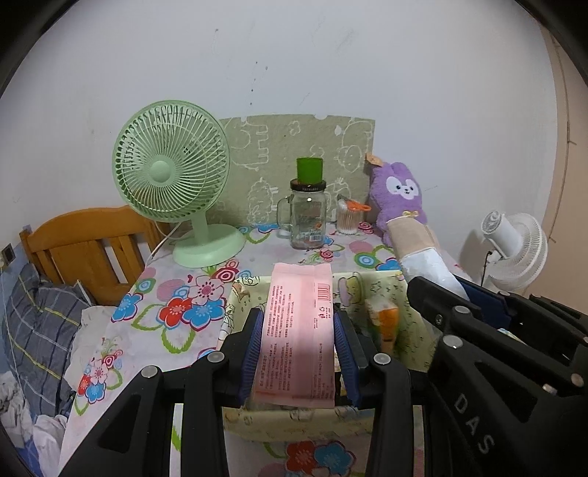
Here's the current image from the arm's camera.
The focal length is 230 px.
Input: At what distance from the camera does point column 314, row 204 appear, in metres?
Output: I'd estimate 0.429 m.
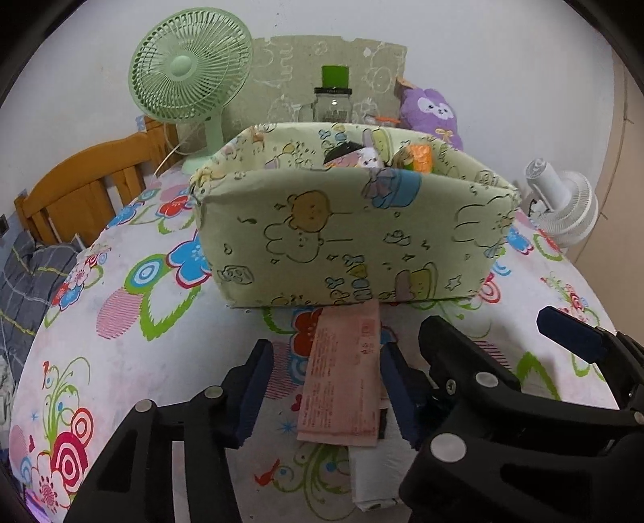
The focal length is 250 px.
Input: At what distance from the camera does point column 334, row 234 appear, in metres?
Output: I'd estimate 0.125 m.
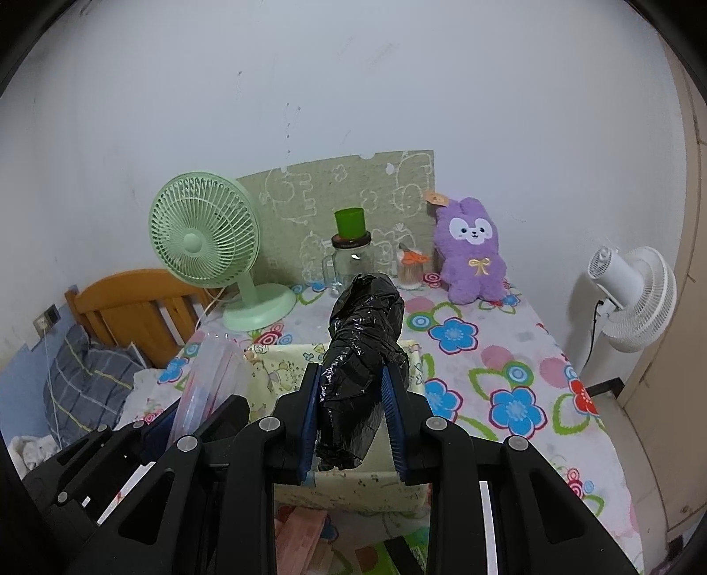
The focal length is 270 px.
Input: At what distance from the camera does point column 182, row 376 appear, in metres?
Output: I'd estimate 0.414 m.
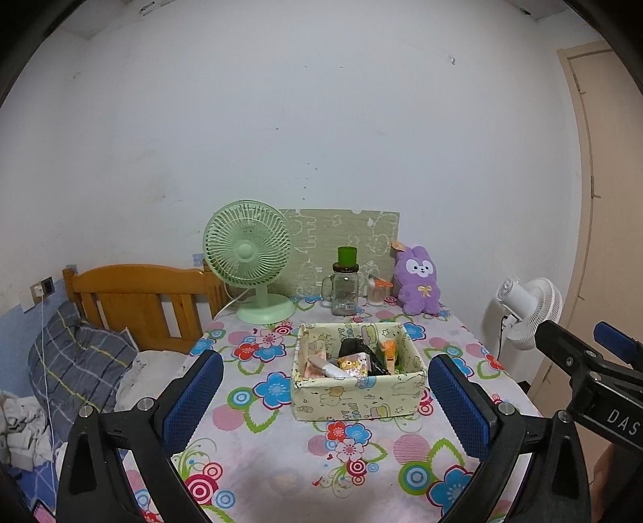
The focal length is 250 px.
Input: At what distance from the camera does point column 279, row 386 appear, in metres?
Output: I'd estimate 0.422 m.
